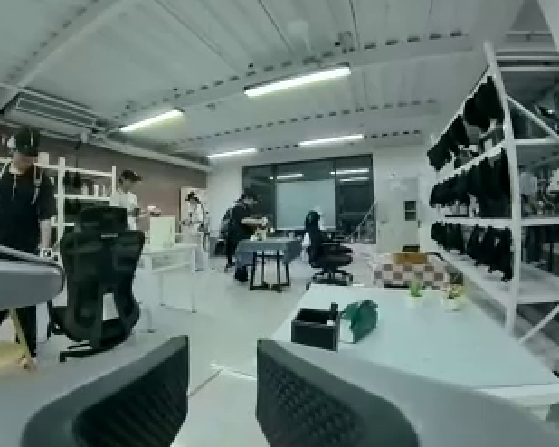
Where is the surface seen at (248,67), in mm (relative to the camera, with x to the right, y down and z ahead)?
(-305, -1812, 2904)

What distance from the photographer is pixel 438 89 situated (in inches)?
141.26

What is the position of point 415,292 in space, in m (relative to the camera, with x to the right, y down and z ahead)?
(0.456, 0.228, 0.891)

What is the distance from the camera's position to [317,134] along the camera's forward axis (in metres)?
4.793

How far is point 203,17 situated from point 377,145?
413.9 cm

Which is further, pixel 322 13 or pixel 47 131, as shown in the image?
pixel 47 131

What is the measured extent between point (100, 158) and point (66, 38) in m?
2.750

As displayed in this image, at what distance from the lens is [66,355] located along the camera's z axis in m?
1.515

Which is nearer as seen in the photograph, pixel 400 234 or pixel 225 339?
pixel 225 339

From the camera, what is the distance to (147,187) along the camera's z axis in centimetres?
471.5

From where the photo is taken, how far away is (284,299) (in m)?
3.489

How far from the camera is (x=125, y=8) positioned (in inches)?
57.43

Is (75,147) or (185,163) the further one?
(185,163)

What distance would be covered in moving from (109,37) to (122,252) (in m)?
2.168

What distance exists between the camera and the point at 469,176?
180.8cm

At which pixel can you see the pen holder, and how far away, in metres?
(319, 326), 0.497 metres

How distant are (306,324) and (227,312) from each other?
2.649 meters

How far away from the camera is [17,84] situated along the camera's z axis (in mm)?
2018
